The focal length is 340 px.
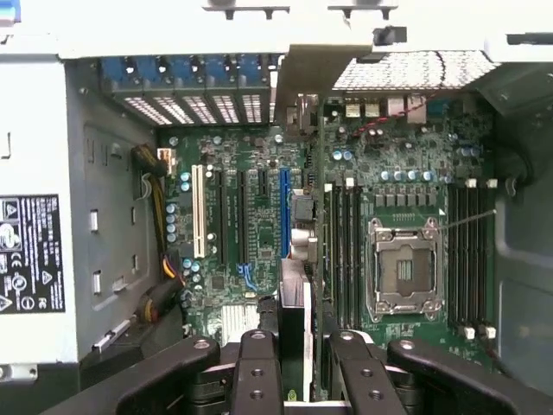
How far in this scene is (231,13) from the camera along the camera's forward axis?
34.2 centimetres

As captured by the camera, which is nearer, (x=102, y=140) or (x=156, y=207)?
(x=102, y=140)

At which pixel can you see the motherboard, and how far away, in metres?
[259, 216], 0.329 metres

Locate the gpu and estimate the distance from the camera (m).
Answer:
[294, 320], 0.120 m

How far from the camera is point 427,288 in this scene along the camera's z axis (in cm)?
33.3

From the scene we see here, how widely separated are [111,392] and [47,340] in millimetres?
141

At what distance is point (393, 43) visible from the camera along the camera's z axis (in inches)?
7.06

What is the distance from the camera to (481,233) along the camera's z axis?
0.329m

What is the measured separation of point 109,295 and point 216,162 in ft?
0.506

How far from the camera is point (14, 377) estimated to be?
18.6 centimetres

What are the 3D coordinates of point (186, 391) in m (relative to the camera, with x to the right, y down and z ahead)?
(-0.025, 0.050, 0.095)

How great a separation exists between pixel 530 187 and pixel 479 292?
111 mm

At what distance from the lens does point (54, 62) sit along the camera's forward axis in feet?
0.585

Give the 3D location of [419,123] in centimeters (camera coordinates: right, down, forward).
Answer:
(12.9, -7.9, 30.4)

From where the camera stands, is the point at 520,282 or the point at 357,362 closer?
the point at 357,362

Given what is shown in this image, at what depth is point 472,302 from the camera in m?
0.332

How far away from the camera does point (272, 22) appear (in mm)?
177

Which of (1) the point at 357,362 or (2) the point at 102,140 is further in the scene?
(2) the point at 102,140

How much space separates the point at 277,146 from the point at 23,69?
20.3cm
